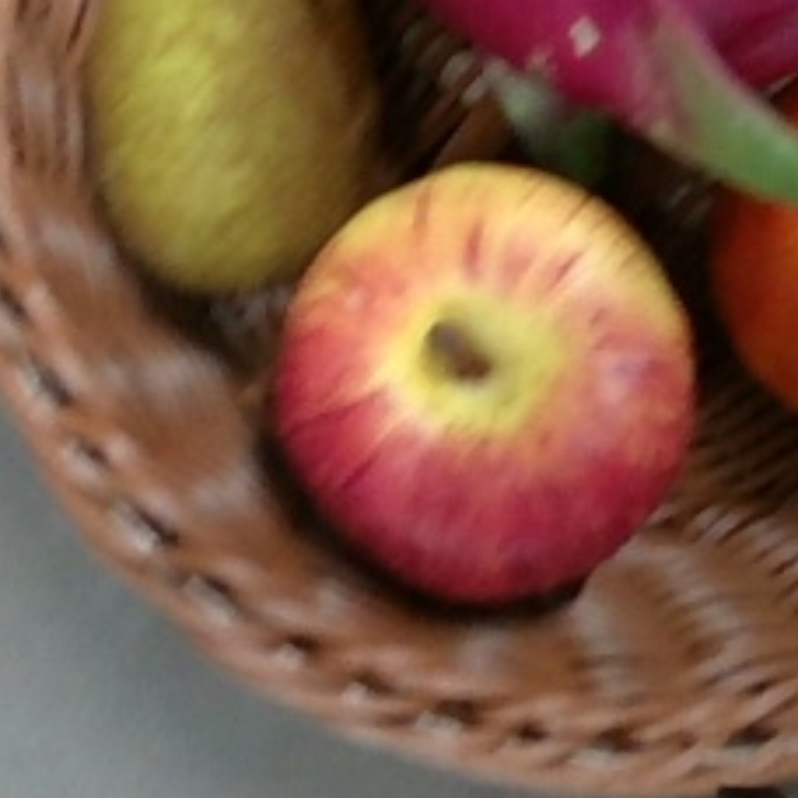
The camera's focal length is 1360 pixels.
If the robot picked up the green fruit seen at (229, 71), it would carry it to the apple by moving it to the right in the frame.
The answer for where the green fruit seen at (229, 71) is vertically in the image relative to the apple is up.
